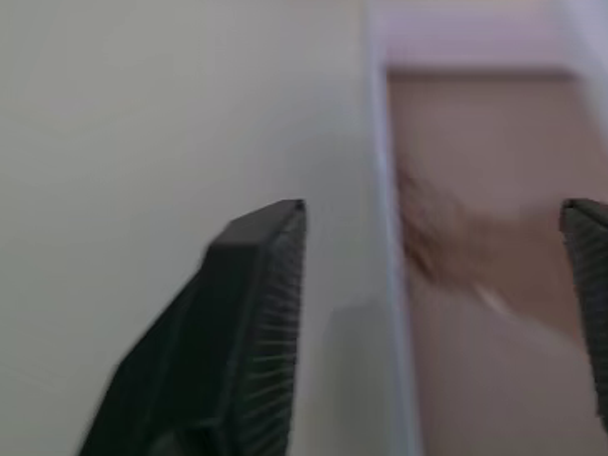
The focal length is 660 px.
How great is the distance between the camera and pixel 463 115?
6.00 inches

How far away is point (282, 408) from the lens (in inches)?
3.06

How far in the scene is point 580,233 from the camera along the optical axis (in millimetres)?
91

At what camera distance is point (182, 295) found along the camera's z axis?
0.07 m

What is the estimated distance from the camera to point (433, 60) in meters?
0.16

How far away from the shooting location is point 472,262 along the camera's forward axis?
13.6cm

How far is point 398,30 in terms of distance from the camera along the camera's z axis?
6.40 inches

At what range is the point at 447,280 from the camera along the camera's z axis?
0.439ft

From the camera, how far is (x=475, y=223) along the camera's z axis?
0.463 feet
